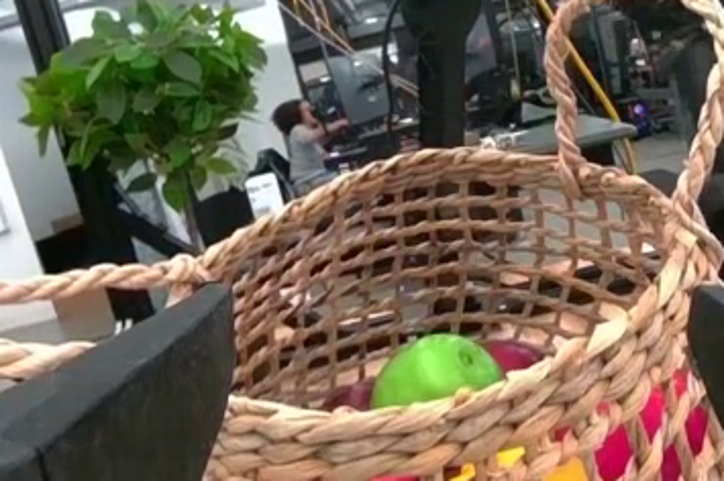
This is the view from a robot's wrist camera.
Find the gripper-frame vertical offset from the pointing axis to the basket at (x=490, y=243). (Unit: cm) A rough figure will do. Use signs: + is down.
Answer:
14
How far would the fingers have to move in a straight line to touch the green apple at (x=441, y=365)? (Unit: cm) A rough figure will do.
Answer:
29
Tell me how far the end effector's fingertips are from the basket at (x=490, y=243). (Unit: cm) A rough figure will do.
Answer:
36
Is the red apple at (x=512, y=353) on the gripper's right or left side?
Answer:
right
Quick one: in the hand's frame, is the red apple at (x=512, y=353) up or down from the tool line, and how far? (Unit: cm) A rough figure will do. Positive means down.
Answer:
21
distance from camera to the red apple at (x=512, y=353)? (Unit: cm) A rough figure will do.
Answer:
46
